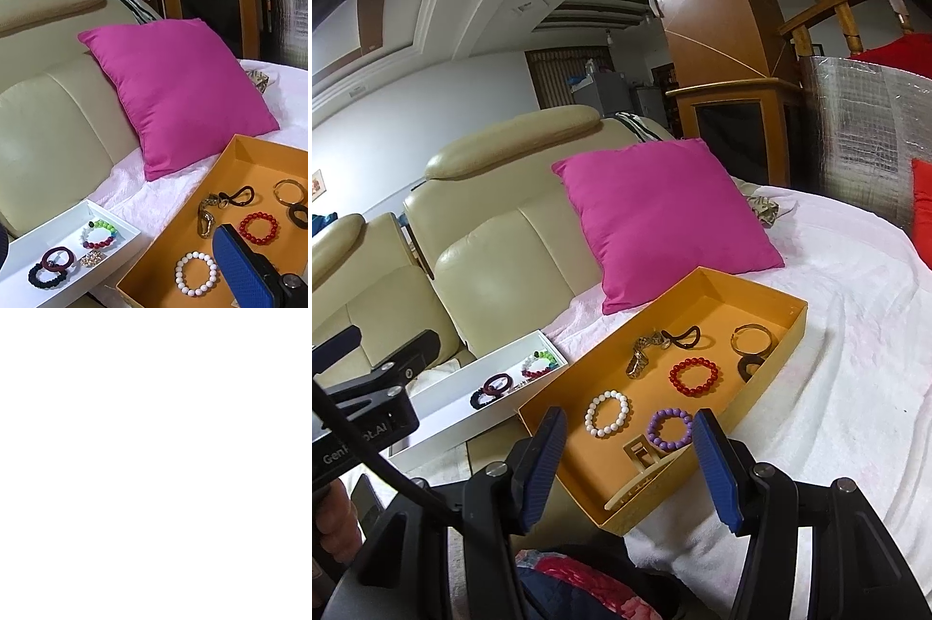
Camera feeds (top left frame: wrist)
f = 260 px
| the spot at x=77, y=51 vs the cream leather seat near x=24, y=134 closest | the cream leather seat near x=24, y=134 |
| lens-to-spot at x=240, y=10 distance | 0.880 m |
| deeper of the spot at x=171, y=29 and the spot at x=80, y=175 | the spot at x=171, y=29 |
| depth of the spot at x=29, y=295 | 0.302 m |
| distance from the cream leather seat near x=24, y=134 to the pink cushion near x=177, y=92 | 0.303 m |
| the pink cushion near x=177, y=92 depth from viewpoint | 0.497 m |
